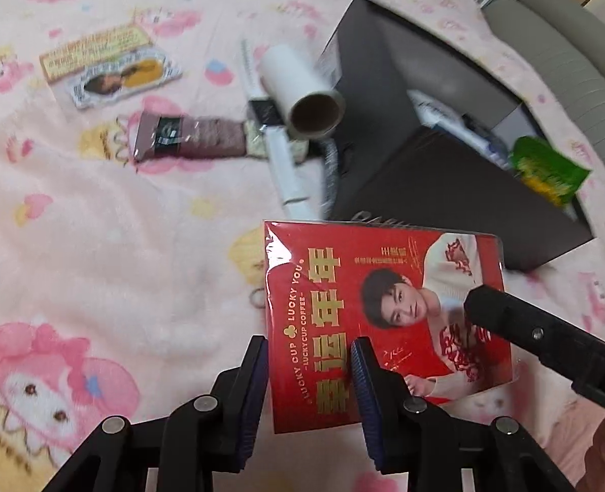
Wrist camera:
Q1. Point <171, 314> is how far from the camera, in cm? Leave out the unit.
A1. 14.8

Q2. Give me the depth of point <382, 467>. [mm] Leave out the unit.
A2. 59

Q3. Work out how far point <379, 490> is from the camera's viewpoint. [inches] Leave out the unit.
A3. 5.4

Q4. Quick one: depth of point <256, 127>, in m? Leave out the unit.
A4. 0.223

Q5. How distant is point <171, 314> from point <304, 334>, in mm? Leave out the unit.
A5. 74

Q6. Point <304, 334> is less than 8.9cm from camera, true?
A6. no

